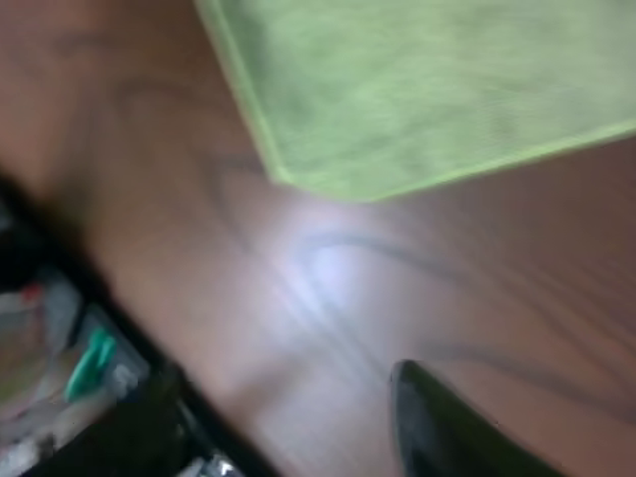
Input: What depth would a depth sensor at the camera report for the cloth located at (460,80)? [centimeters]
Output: 22.3
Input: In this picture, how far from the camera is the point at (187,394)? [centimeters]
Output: 34.1
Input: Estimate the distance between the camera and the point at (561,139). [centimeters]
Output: 20.7
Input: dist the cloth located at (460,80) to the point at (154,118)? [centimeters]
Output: 22.6
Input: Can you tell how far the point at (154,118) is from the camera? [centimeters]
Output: 32.7
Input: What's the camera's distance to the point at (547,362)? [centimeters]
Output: 22.3
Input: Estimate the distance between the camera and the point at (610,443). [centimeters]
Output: 21.6
